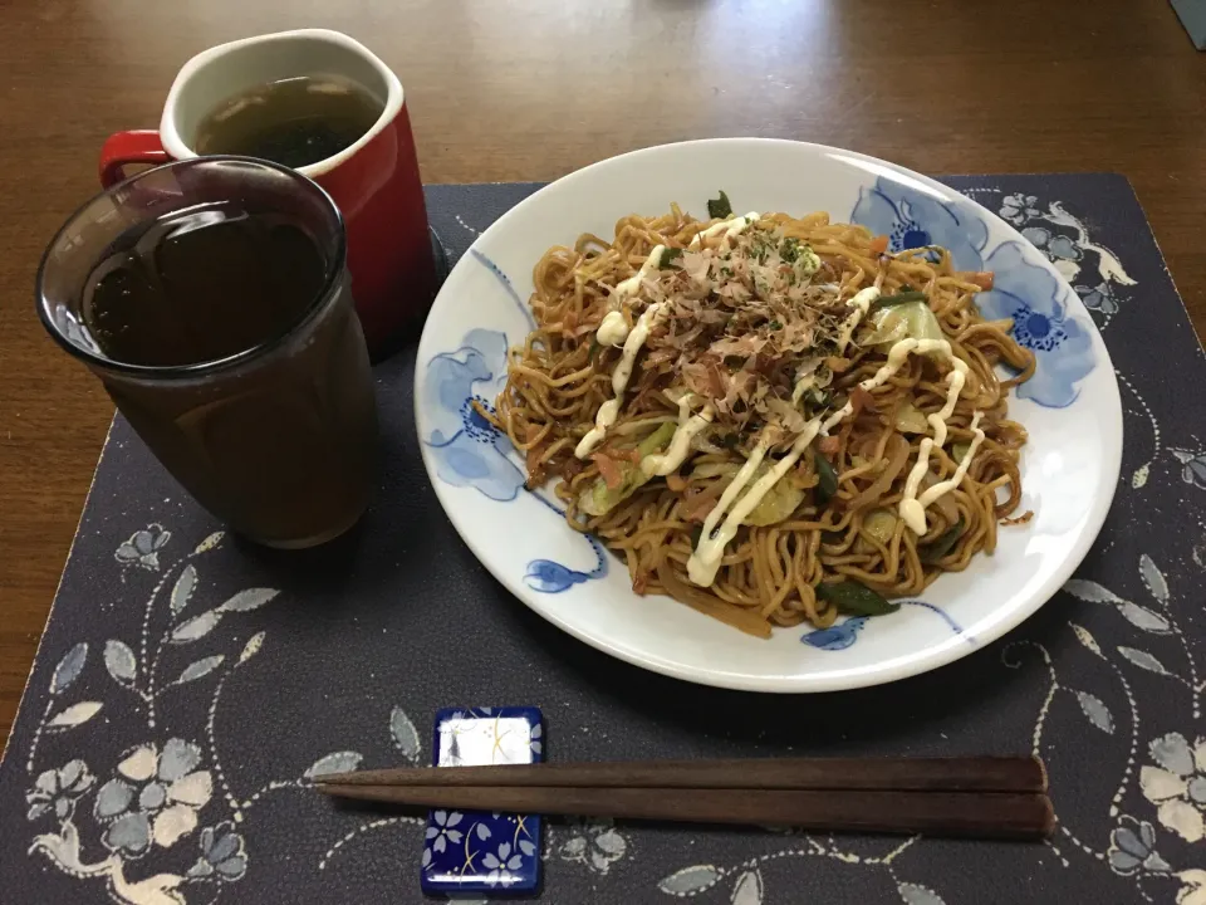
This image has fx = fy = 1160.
Q1. Would a 60 centimetres slot accommodate the white ceramic plate near (661, 621) widthwise? Reply YES or NO.
A1. YES.

Q2. Would a 60 centimetres slot accommodate the plate of yakisoba noodles near (768, 416) widthwise? Reply YES or NO.
A2. YES.

Q3. Would a 19 centimetres slot accommodate the drinking glass widthwise? Reply YES or NO.
A3. YES.

Q4. Would a 3 centimetres slot accommodate the pair of chopsticks widthwise? Reply YES or NO.
A4. YES.

Q5. What size is the drinking glass along its longest edge?
A5. 12.4 centimetres.

Q6. From the image, estimate how long the wooden chopstick near (750, 808) really is.
A6. 21.1 centimetres.

Q7. Judging by the image, how wide do you think the wooden chopstick near (750, 808) is?
A7. 0.9 centimetres.

Q8. How long is it, the pair of chopsticks?
A8. 21.4 centimetres.

